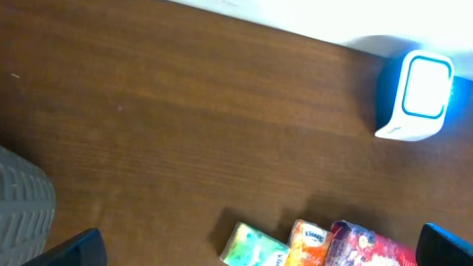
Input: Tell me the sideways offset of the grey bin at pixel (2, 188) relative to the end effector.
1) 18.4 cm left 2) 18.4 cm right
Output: 1)
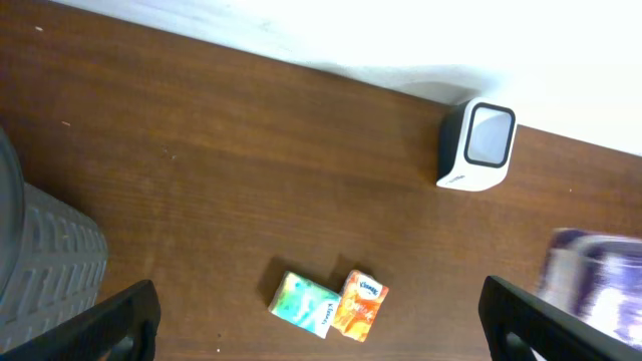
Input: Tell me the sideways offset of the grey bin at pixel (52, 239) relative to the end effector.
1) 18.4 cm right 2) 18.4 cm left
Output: 2)
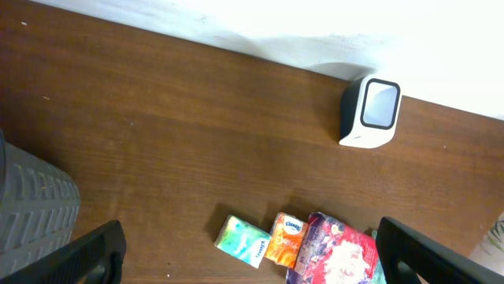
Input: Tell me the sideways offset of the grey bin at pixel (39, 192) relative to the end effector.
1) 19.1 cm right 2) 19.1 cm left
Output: 2)
